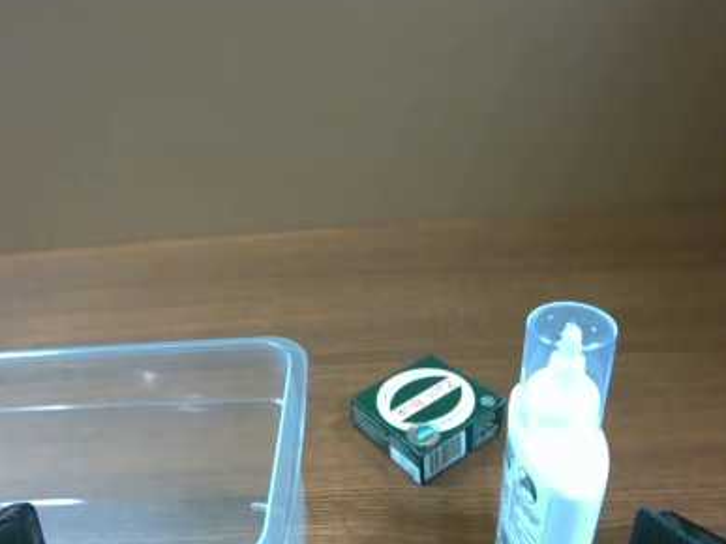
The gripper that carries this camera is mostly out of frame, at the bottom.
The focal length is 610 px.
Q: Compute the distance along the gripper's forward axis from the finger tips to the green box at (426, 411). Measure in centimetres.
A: ~21.6 centimetres
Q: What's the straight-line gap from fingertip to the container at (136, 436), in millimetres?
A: ~320 millimetres
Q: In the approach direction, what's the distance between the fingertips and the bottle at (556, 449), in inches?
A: ~4.1 inches
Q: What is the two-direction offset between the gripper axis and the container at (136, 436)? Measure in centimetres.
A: 13.8 centimetres left; 15.7 centimetres down
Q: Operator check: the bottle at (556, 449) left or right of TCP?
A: right
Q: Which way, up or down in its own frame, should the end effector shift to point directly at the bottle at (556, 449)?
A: down
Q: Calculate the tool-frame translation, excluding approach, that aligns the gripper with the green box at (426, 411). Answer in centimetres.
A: 4.0 centimetres right; 12.0 centimetres down
